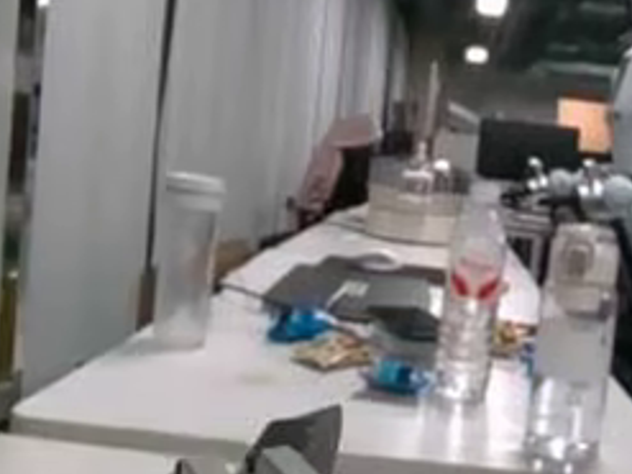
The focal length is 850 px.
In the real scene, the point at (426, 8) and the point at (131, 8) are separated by 5.17 m, point to point.
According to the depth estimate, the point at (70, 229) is 2.62 m from the camera.
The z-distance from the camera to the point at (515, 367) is 1.01 m.
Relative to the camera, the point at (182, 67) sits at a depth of 3.39 m.
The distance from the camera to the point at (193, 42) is 3.48 m.
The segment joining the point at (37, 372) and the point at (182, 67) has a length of 1.37 m.
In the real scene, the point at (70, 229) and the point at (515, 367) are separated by 1.88 m, point to point.
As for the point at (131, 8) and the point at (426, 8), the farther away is the point at (426, 8).
